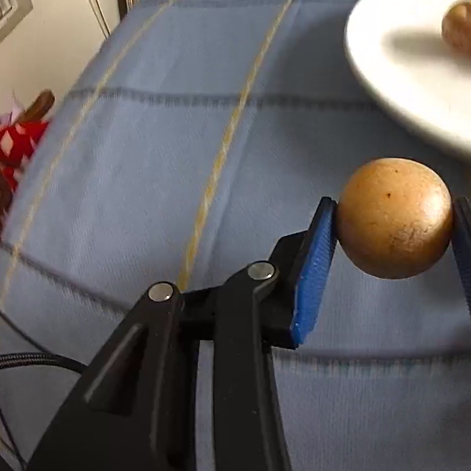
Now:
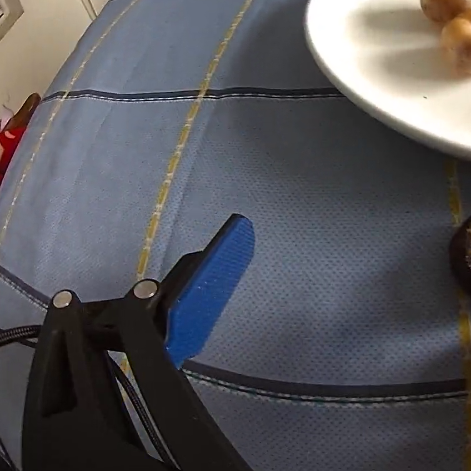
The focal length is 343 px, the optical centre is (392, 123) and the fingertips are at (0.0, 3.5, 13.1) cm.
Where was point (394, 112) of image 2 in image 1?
[425, 124]
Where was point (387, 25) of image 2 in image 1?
[413, 48]
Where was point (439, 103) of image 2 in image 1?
[462, 117]
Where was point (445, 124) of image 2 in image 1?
[468, 136]
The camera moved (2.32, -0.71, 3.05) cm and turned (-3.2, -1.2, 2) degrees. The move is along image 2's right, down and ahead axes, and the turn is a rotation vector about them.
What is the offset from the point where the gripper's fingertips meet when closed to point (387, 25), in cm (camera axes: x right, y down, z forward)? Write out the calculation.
Match in image 1: (413, 48)
Lens distortion: small
Corrected for the turn = (413, 48) rotated by (3.2, 1.2, -2) degrees = (418, 27)
Shift in x = 418 - 387 = 31 px
Pixels from centre = 418 - 392 = 26 px
Depth = (focal length · move right - pixels from centre · move ahead) / shift = (343 · 2.32 - 26 · 3.05) / 31 = (795.76 - 79.3) / 31 = 716.46 / 31 = 23.1 cm
Right of the camera ≈ -0.4 cm
Down from the camera ≈ -6.8 cm
Offset = (right, down, depth) - fingertips = (-0.4, -6.8, 23.1) - (0.0, 3.5, 13.1) = (-0.4, -10.3, 10.0) cm
Is that point where the fingertips would close? no
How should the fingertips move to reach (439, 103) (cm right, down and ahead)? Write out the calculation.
Match in image 1: (462, 117)
Lens distortion: small
Corrected for the turn = (462, 117) rotated by (3.2, 1.2, -2) degrees = (469, 95)
Shift in x = 469 - 439 = 30 px
Pixels from centre = 469 - 392 = 77 px
Depth = (focal length · move right - pixels from centre · move ahead) / shift = (343 · 2.32 - 77 · 3.05) / 30 = (795.76 - 234.85) / 30 = 560.91 / 30 = 18.7 cm
Right of the camera = (x - centre x) · depth / focal length = (439 - 392) · 18.7 / 343 = 2.6 cm
Down from the camera = (y - centre y) · depth / focal length = (103 - 123) · 18.7 / 343 = -1.1 cm
Offset = (right, down, depth) - fingertips = (2.6, -1.1, 18.7) - (0.0, 3.5, 13.1) = (2.6, -4.6, 5.6) cm
Is that point where the fingertips would close? no
